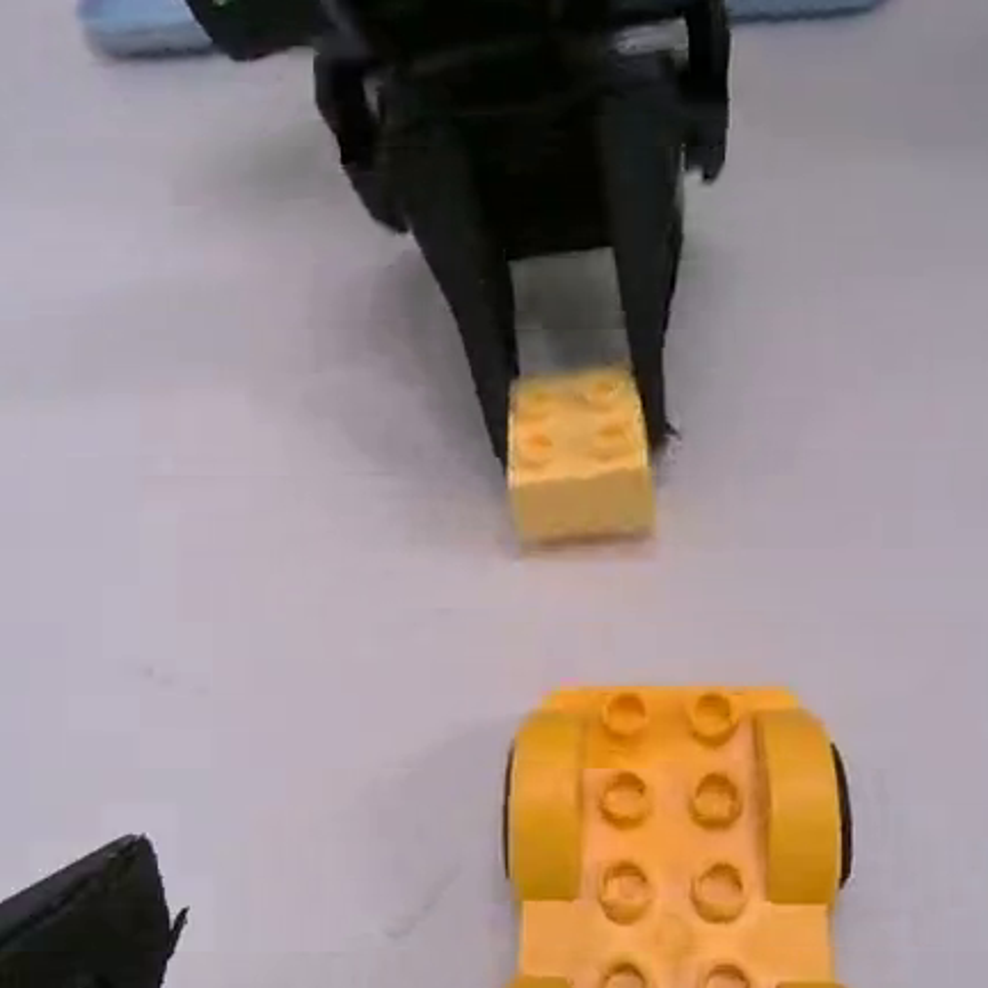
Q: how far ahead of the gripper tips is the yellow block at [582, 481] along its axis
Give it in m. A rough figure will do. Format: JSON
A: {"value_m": 0.12}
